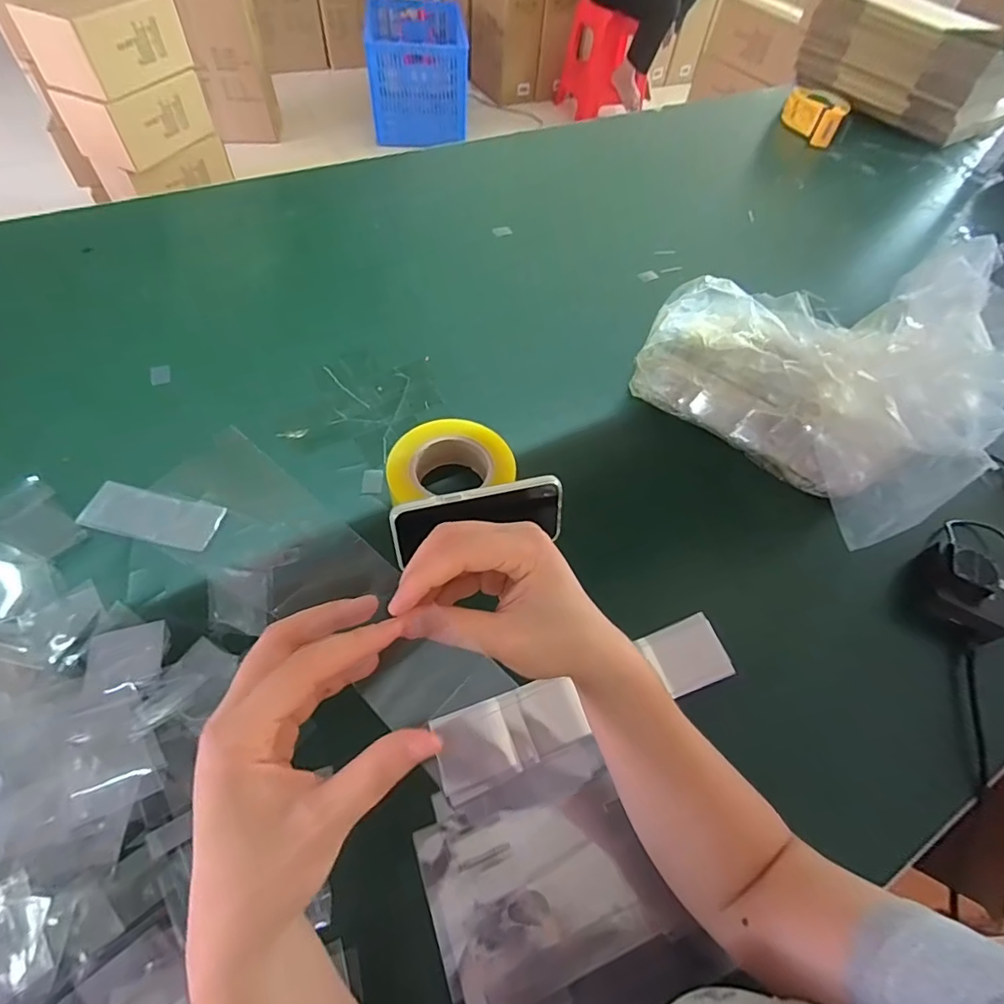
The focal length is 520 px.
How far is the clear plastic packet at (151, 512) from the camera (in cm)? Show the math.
Opposite edges: (87, 503), (216, 532)
Actual size ≈ 13.3 cm
Size in the image = sqrt((216 - 87)^2 + (532 - 503)^2) = 132 px
Distance = focal length * actual size / size in the image = 520 * 13.3 / 132 = 52.4 cm
